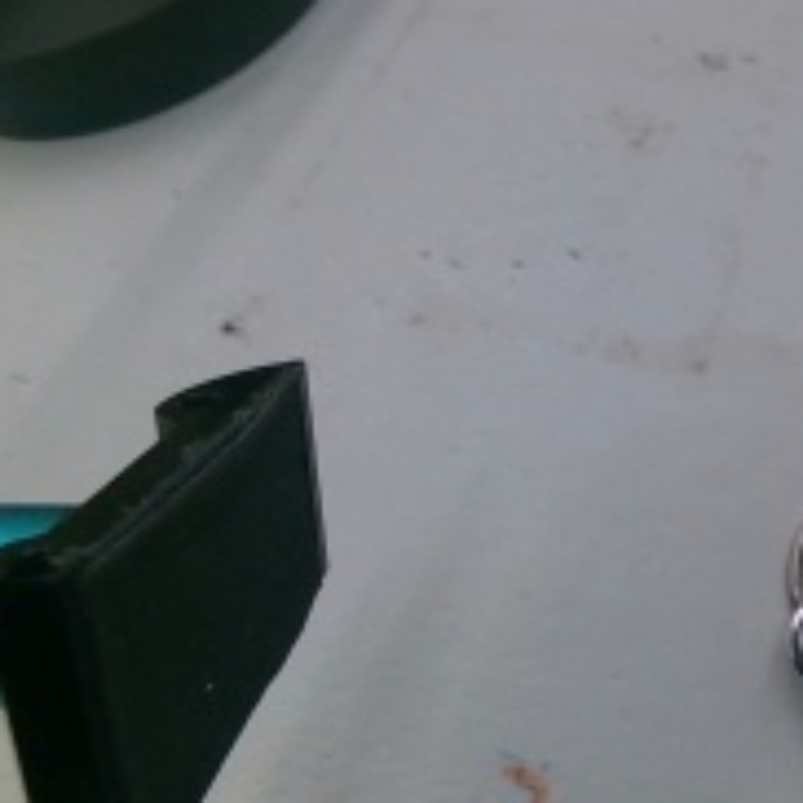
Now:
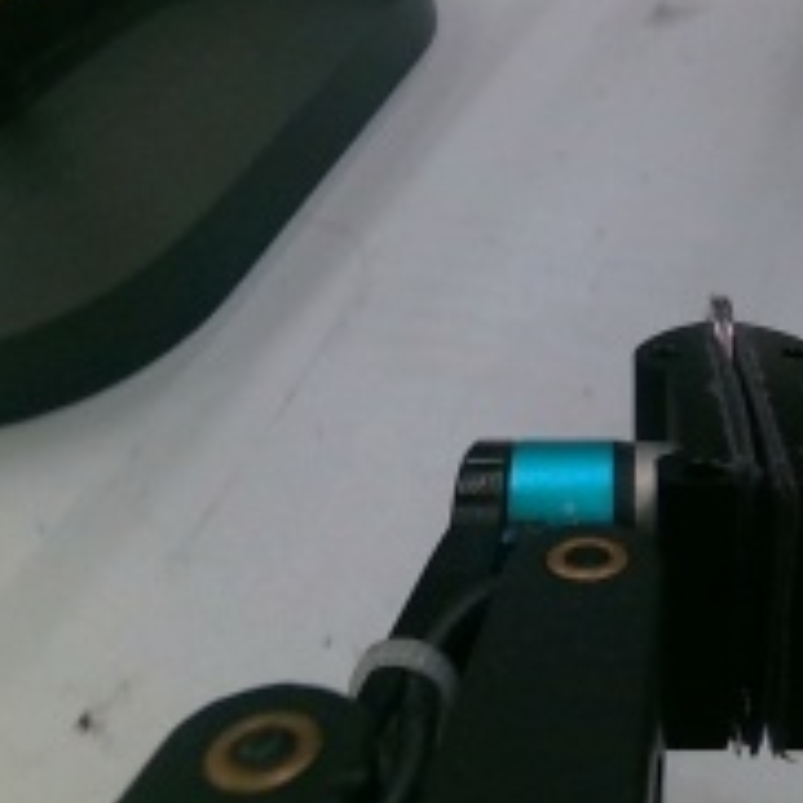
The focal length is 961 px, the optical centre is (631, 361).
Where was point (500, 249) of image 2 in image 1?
out of view
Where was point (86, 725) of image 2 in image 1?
[229, 330]
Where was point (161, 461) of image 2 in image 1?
[272, 133]
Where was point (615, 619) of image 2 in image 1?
on the gripper
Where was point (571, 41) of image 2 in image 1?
out of view
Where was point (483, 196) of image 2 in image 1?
out of view
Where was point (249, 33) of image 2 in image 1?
out of view
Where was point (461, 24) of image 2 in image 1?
out of view
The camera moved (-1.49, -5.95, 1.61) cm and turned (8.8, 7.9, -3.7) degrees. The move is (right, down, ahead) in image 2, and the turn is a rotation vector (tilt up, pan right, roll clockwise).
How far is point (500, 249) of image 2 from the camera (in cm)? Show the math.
Same point in image 1: out of view, so can't triangulate
Depth by eye ≈ 31.0 cm
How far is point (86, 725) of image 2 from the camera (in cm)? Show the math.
Same point in image 1: (229, 330)
Lens distortion: small
With the camera's turn undone = (229, 330) rotated by (-8.8, -7.9, 3.7) degrees = (58, 449)
Parallax in y = 449 - 725 = -276 px
Pixels from centre = 449 - 361 = 88 px
Depth = (focal length · move down - pixels from centre · move ahead) / parallax = (961 · (-5.95) - 88 · 1.61) / (-276) = (-5717.95 - 141.68) / (-276) = -5859.63 / (-276) = 21.2 cm
